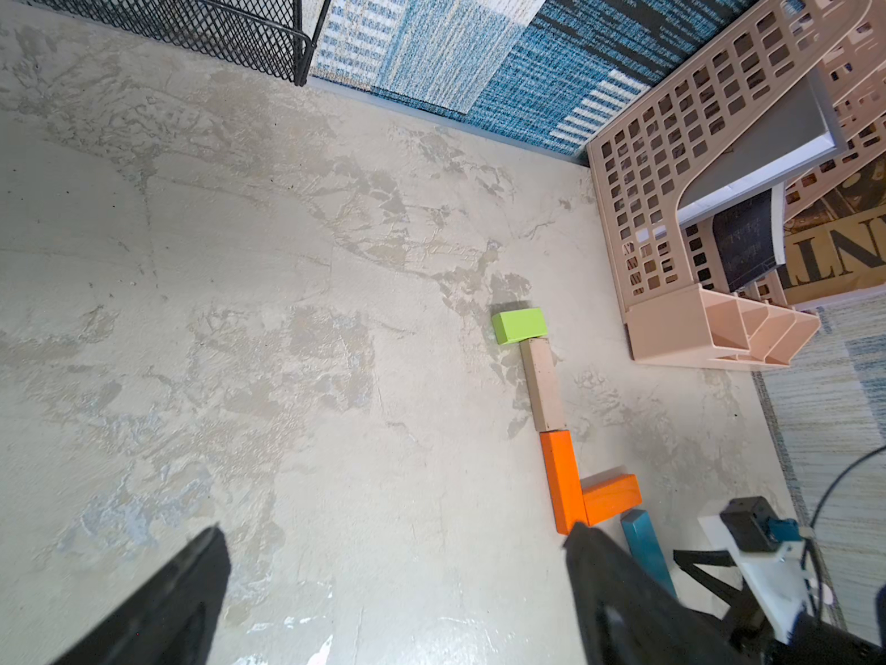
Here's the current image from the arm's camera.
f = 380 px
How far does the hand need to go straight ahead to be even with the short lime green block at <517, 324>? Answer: 0.292 metres
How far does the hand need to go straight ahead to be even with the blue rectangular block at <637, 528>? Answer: 0.212 metres
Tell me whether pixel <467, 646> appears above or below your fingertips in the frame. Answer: below
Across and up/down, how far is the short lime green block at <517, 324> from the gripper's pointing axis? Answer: 0.108 metres to the right; 0.083 metres down
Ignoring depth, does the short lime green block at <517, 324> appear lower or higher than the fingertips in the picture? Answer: higher
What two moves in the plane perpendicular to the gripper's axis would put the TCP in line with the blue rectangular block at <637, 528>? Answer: 0.241 metres to the right; 0.272 metres down
